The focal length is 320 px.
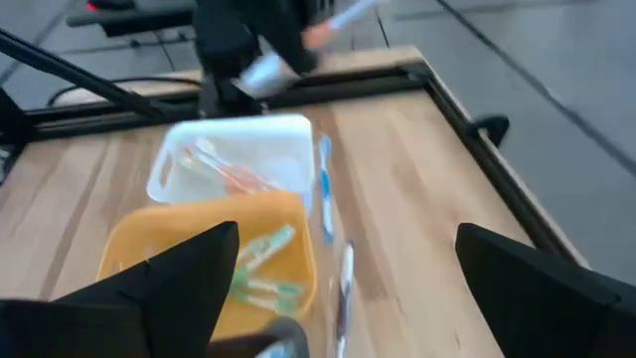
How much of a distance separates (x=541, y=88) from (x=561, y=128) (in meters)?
0.426

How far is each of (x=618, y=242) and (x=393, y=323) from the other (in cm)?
156.1

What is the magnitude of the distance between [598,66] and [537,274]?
9.993ft

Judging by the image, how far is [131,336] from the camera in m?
0.056

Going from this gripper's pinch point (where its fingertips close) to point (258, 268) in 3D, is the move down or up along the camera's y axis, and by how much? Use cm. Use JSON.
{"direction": "down", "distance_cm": 8.1}

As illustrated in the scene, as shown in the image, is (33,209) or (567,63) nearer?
(33,209)

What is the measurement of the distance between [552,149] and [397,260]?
179.1 cm

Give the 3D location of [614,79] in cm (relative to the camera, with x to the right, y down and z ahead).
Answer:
(198.7, -68.7, 214.8)

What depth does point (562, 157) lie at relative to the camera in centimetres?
168.4

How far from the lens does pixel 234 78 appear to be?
0.547 meters

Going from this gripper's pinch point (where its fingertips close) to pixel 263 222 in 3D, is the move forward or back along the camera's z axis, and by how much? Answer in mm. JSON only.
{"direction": "forward", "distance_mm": 265}

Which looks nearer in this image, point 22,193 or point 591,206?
point 22,193

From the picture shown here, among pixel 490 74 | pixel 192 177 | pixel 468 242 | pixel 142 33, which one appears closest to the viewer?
pixel 468 242

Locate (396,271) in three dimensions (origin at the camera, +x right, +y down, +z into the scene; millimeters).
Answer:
(91, 107, 380)

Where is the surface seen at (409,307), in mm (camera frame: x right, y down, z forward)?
(100, 138, 351)

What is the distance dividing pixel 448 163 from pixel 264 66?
1.129 ft

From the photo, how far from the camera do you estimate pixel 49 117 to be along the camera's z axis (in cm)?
57.3

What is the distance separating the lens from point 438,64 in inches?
92.17

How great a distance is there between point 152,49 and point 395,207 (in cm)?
278.3

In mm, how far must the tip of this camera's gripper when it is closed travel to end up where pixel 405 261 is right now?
304

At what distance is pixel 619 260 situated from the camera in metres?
1.298

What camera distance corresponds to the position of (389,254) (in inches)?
15.54

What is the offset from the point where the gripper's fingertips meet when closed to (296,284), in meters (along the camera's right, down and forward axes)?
(-0.036, 0.099, 0.258)

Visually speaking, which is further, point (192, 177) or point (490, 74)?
point (490, 74)

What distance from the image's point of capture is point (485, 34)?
104.18 inches

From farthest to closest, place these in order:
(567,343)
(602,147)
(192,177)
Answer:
(602,147) > (192,177) > (567,343)

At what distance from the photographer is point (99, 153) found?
1.746 feet
